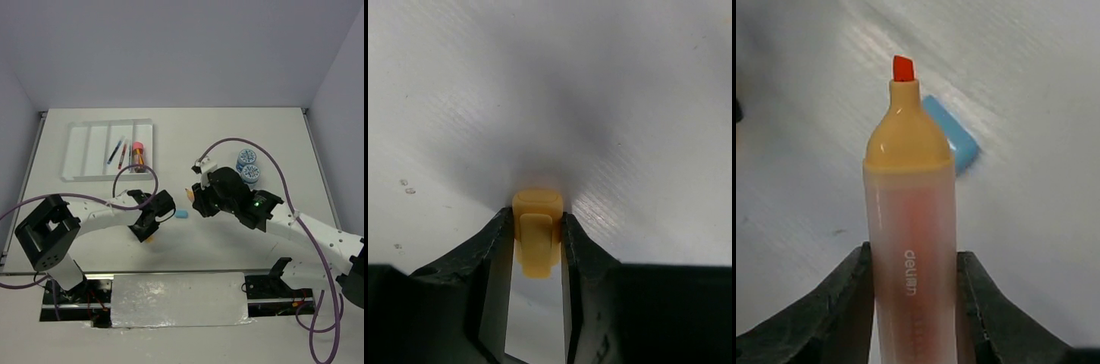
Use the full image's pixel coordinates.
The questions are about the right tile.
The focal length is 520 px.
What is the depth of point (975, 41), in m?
0.29
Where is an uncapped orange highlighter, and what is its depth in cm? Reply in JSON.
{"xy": [911, 188], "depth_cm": 13.0}
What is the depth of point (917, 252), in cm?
13.6
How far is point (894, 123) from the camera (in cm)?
12.8
